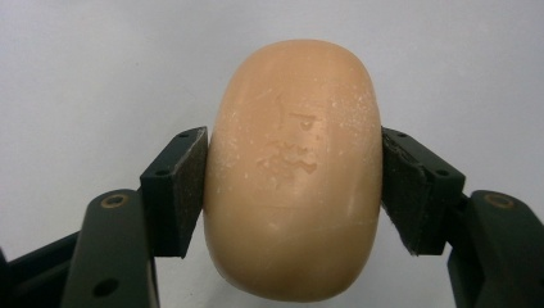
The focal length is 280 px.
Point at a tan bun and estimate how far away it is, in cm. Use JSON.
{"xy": [293, 171], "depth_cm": 7.8}
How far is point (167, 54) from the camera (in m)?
0.179
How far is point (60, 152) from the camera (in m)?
0.170
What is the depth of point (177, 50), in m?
0.179
